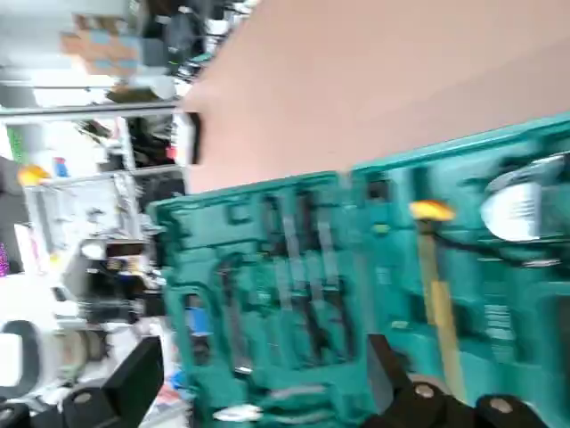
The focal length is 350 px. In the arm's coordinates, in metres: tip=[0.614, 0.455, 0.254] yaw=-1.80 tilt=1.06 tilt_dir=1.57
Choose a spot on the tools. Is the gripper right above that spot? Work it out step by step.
Tools: at (295, 267)
Spot straight below the gripper: (524, 241)
Error right in the picture ≈ -0.212 m
Error up in the picture ≈ -0.095 m
Picture right, in the arm's axes = (cos(yaw), sin(yaw)) = (cos(-1.80), sin(-1.80)) = (-0.227, -0.974)
Picture up, in the arm's axes = (-sin(yaw), cos(yaw)) = (0.974, -0.227)
Move = error right × picture right + error up × picture up = -0.212 × (-0.227, -0.974) + (-0.095) × (0.974, -0.227) = (-0.044, 0.228) m
Goal = tip + move = (0.614, 0.455) + (-0.044, 0.228) = (0.570, 0.683) m
Length of the move = √((-0.044)² + 0.228²) = 0.232 m
Lined up (within 0.02 m)? 0.232 ≥ 0.02, so no
